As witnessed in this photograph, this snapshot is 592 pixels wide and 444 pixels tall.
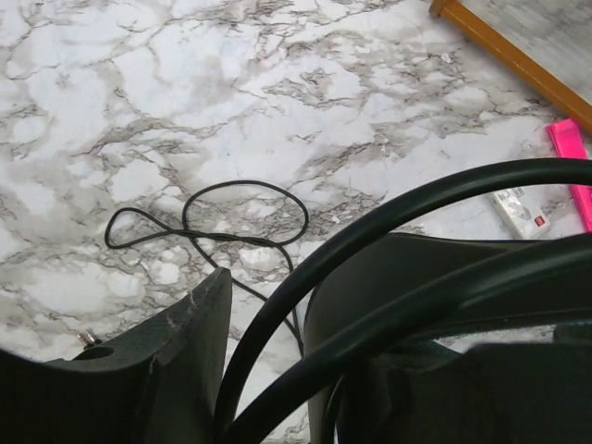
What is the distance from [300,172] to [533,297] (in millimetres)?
334

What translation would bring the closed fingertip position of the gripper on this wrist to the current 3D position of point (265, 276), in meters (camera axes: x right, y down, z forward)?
(-0.024, 0.032, 0.242)

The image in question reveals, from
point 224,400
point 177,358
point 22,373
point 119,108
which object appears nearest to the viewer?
point 22,373

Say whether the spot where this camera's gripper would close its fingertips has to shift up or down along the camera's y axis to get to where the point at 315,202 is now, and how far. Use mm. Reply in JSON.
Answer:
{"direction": "up", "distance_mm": 40}

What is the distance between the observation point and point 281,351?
382mm

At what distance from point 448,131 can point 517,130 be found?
7.2cm

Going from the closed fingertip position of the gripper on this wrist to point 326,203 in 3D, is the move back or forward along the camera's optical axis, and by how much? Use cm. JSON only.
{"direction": "forward", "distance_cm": 24.9}

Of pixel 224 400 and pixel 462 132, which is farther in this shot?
pixel 462 132

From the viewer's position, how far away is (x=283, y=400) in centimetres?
8.4

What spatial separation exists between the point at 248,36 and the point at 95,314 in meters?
0.321

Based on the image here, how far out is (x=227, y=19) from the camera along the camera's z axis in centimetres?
42.2

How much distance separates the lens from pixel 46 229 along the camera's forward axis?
0.399 m

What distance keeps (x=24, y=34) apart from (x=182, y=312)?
468 millimetres

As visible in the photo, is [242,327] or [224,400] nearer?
[224,400]

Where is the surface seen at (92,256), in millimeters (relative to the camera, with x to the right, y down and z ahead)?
(-200, 34, 395)

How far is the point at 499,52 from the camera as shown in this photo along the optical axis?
0.389 metres

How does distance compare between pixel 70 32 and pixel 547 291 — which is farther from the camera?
pixel 70 32

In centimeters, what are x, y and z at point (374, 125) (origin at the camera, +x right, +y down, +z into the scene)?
(7.9, -9.8, 40.7)

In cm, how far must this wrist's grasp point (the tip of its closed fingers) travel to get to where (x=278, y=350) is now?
25.5

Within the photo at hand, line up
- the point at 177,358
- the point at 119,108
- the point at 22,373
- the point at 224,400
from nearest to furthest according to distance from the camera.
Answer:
the point at 22,373
the point at 177,358
the point at 224,400
the point at 119,108

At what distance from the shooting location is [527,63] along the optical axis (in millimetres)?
390

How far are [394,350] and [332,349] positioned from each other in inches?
0.51

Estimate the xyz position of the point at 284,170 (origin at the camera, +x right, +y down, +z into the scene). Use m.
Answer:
(-0.011, -0.051, 0.403)

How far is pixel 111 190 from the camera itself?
40.3 cm

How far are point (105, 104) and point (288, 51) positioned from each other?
196 millimetres

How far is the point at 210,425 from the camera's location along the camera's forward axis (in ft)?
0.330

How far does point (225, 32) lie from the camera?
42.1 cm
